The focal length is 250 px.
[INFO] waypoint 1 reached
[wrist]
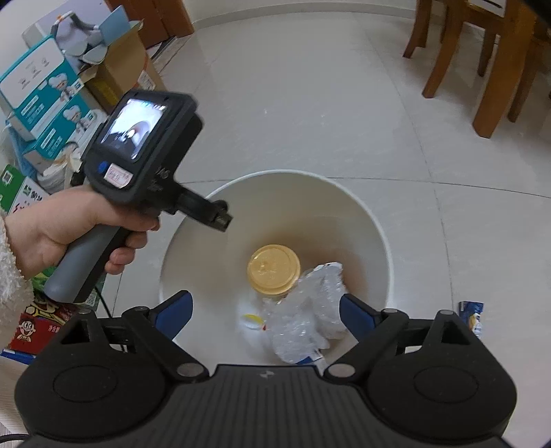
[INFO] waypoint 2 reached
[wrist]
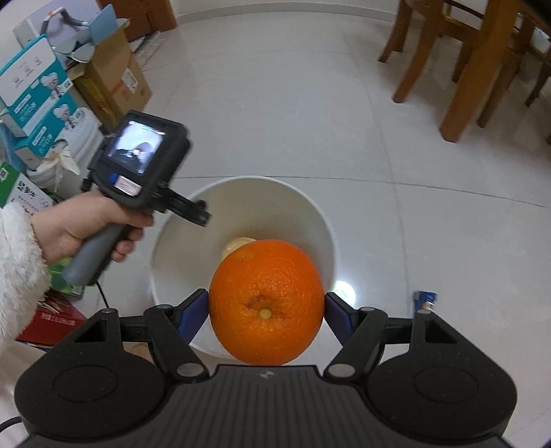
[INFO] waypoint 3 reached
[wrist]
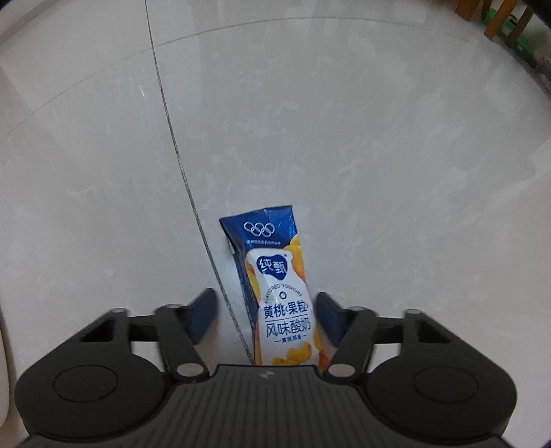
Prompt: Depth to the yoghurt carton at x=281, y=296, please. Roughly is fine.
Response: roughly 5 inches

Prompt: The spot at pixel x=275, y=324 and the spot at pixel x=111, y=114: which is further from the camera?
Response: the spot at pixel x=111, y=114

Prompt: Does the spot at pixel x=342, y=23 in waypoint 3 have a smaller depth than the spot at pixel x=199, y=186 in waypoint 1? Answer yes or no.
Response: yes

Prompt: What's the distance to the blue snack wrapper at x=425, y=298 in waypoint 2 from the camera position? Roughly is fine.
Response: roughly 18 inches

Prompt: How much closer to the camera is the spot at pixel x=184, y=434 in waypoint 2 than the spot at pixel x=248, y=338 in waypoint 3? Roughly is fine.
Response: 5 inches

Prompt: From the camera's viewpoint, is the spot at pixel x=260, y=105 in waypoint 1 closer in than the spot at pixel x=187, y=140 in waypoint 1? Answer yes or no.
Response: no

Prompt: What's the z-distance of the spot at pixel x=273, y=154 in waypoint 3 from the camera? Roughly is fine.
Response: roughly 8 inches

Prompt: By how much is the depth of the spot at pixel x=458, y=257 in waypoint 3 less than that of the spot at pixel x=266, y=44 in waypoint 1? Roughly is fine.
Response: 30 inches

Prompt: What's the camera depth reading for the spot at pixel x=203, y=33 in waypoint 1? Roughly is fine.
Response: roughly 47 inches

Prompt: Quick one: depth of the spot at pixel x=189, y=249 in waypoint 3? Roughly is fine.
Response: roughly 7 inches

